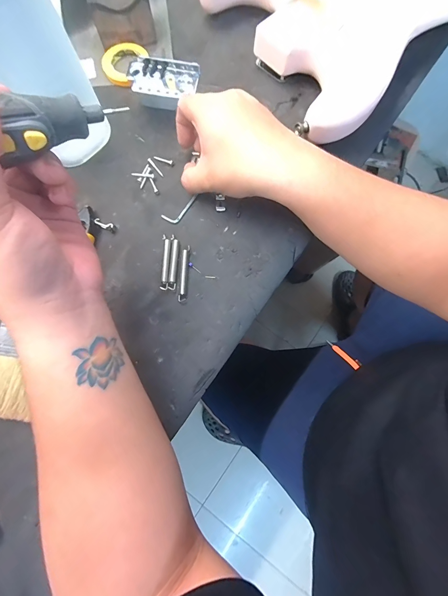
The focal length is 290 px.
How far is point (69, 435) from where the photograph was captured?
18.6 centimetres

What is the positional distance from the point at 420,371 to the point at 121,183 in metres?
0.402

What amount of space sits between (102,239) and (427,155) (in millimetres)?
1429

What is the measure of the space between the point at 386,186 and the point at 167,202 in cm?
23.3

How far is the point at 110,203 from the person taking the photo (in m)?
0.337

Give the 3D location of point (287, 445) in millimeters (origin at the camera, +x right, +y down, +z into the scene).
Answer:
(107, 248, 481)

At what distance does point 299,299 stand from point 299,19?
2.692 ft

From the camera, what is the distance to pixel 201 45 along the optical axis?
38.5 cm

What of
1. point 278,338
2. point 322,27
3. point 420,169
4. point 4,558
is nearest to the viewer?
point 4,558

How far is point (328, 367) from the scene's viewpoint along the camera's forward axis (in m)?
0.484

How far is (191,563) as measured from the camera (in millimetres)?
228

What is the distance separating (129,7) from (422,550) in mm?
572

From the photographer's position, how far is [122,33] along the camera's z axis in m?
0.368

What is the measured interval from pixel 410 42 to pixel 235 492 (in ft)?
3.872

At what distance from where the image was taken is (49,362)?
0.183 m

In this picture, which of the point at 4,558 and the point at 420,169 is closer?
the point at 4,558

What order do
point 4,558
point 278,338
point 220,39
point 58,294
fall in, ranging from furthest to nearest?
point 278,338, point 220,39, point 4,558, point 58,294

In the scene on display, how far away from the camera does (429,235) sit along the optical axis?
0.277m

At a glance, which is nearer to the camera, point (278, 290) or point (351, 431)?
point (351, 431)

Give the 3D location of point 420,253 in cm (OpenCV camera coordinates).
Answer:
(19.2, -4.4, 28.0)

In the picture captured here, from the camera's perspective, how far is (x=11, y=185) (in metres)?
0.202

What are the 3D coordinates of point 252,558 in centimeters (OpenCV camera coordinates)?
(8.8, 80.8, 88.5)
